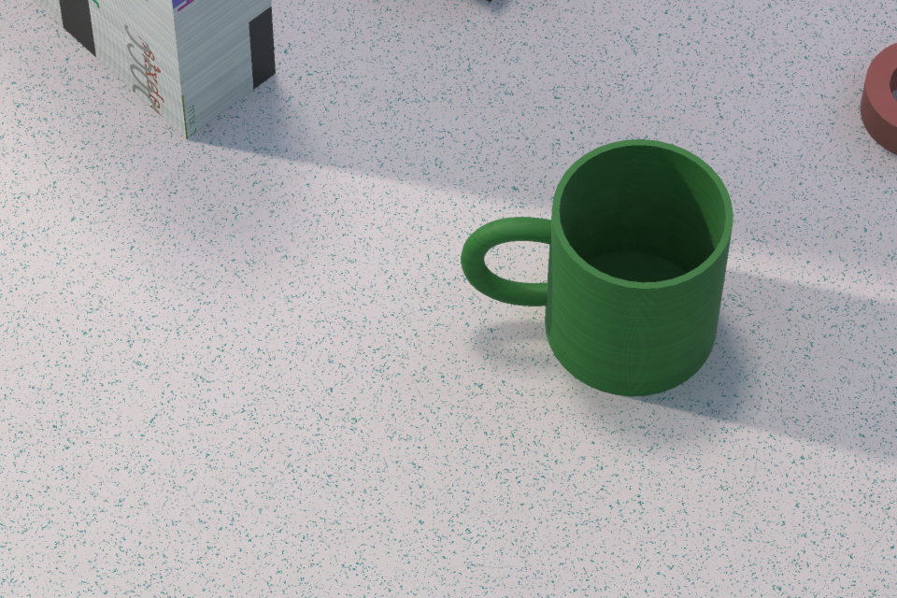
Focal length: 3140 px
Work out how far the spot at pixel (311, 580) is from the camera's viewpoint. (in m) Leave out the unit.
1.28
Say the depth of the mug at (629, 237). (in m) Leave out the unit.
1.35
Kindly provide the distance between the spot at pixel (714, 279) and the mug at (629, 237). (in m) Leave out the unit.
0.08
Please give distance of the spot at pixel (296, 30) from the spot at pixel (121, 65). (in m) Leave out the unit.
0.08
